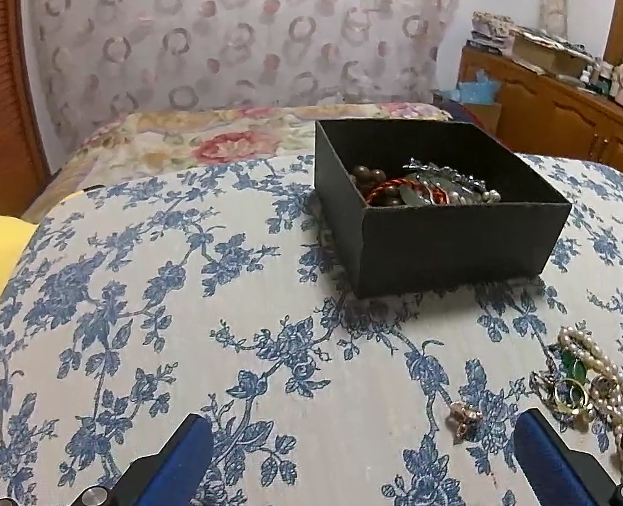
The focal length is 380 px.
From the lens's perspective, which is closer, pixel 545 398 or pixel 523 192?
pixel 545 398

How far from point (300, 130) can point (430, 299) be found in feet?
3.524

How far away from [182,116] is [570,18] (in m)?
2.052

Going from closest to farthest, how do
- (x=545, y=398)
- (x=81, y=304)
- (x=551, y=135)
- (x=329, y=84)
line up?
(x=545, y=398)
(x=81, y=304)
(x=551, y=135)
(x=329, y=84)

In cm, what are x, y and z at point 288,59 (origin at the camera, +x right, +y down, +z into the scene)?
(-15.4, -105.1, 187.0)

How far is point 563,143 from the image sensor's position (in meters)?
1.356

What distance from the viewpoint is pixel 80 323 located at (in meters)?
0.189

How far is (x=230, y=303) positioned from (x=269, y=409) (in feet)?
0.222

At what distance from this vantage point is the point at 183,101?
6.147ft

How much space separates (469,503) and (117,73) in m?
2.188

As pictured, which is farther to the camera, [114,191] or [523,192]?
[114,191]

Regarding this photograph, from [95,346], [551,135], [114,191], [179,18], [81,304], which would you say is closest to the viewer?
[95,346]

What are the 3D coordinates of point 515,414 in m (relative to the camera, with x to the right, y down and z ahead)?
(0.091, 0.071, 0.142)

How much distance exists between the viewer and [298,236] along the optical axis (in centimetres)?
24.6

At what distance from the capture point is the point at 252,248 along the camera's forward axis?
0.236 metres

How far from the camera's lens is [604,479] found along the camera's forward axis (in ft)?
0.187

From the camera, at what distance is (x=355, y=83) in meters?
2.019

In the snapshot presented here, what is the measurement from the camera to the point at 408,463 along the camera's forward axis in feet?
0.421

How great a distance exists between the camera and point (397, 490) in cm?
12.0

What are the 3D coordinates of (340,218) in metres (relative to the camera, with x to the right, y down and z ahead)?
(0.016, -0.020, 0.216)

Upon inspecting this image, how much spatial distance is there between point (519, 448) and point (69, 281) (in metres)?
0.264

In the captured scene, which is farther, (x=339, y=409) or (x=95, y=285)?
(x=95, y=285)

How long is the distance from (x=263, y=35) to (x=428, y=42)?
91.4 cm
